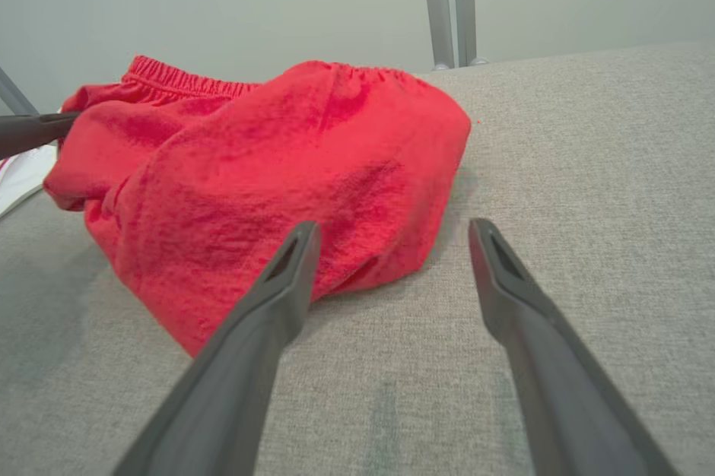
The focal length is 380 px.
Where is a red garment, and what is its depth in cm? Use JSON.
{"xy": [206, 161], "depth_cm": 16.5}
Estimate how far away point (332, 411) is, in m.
0.154
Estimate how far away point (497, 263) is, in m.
0.089
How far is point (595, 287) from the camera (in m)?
0.169
